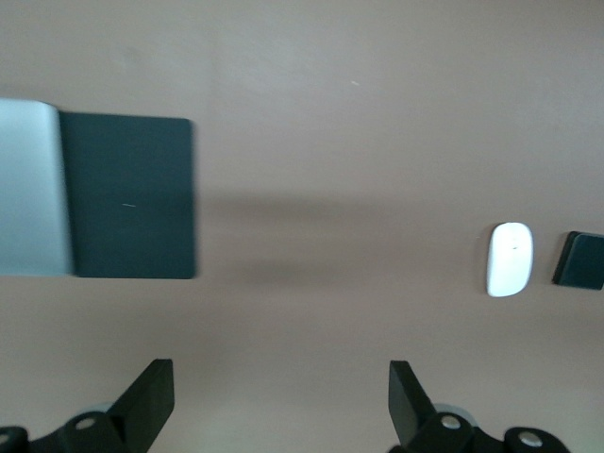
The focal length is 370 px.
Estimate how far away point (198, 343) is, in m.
0.523
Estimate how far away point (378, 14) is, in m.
0.424
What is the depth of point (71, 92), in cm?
41.3
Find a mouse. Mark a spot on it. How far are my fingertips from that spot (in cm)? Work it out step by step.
Where the fingertips would meet: pixel (282, 368), depth: about 16.4 cm
Mouse: pixel (511, 250), depth: about 50.9 cm
Forward = object depth - fingertip depth = 50.9 - 16.4 = 34.5 cm
Right of the fingertips: about 29.9 cm
Down from the fingertips: about -3.4 cm
Distance = sqrt(forward^2 + right^2 + down^2) = sqrt(34.5^2 + 29.9^2 + (-3.4)^2) = 45.8 cm
